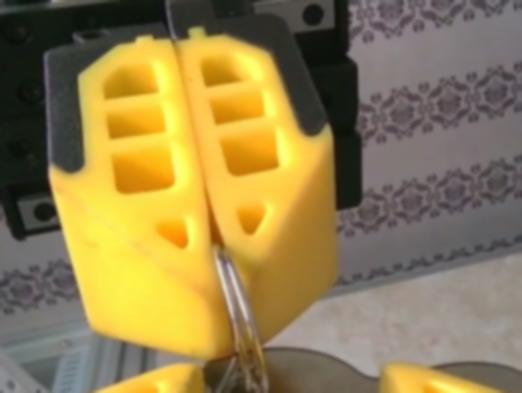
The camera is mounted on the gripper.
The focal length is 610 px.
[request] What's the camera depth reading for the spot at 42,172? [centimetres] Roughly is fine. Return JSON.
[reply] {"estimate_cm": 16}
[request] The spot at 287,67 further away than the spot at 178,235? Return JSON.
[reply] {"estimate": true}
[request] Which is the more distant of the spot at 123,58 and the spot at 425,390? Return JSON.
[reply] {"estimate": "spot at 123,58"}
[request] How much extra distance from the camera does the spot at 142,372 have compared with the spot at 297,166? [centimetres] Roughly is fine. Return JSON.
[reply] {"estimate_cm": 65}
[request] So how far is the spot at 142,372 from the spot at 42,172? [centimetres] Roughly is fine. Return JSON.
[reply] {"estimate_cm": 64}
